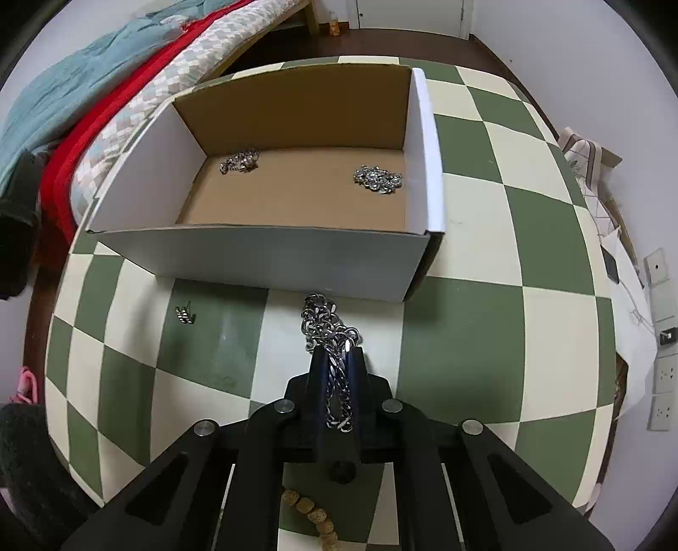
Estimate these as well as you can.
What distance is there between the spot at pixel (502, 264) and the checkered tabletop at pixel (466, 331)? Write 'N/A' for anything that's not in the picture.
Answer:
~48 mm
